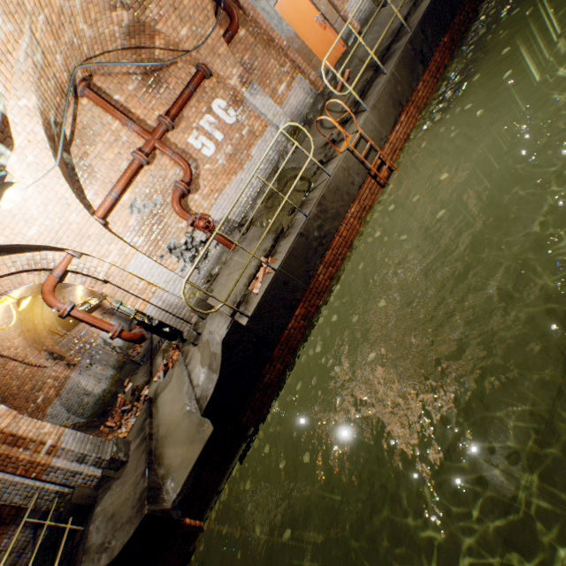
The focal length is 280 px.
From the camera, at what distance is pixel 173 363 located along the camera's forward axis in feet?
28.9

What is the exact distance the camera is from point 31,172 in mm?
4750

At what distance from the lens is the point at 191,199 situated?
6754 millimetres

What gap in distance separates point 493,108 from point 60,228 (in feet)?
35.7

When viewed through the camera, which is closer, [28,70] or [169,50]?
[28,70]

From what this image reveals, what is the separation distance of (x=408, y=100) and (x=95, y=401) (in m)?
13.7

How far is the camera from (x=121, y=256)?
603 cm

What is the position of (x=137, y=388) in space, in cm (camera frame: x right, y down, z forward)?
(-520, 378, 1012)

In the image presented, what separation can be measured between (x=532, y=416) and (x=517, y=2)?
1080 cm

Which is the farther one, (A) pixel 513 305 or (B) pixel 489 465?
(A) pixel 513 305

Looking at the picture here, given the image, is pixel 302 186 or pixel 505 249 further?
pixel 505 249

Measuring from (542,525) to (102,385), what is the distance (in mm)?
12823

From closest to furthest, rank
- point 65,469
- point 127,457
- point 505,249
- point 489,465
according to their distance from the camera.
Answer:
point 489,465 < point 65,469 < point 127,457 < point 505,249

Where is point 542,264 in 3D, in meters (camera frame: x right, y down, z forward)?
(5.91, -0.41, 6.45)

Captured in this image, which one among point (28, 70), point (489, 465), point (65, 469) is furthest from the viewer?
point (65, 469)

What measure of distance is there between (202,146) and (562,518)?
384 inches

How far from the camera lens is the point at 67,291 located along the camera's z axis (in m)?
14.7

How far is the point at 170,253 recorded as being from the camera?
663 cm

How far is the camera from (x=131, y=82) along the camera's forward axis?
610 centimetres

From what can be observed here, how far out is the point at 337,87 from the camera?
7699mm

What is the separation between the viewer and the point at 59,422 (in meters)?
10.2

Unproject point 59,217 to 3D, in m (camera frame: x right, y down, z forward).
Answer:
(-4.19, -1.22, 5.31)

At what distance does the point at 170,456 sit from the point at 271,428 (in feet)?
7.44
